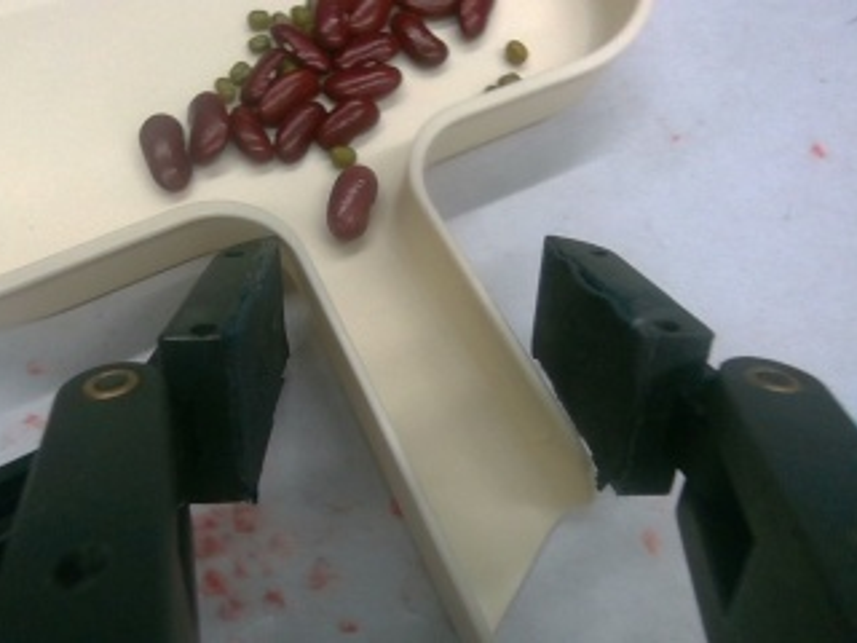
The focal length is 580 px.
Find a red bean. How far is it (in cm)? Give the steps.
Position in the image: (162, 129)
Opposite edges: (157, 116), (173, 190)
Size in the image = √((173 − 157)² + (190 − 116)²) = 76 px
Actual size ≈ 1.6 cm
Depth = focal length × actual size / size in the image = 580 × 1.6 / 76 = 12.2 cm
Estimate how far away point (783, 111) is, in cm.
13.7
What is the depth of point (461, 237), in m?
0.12
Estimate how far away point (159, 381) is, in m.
0.07
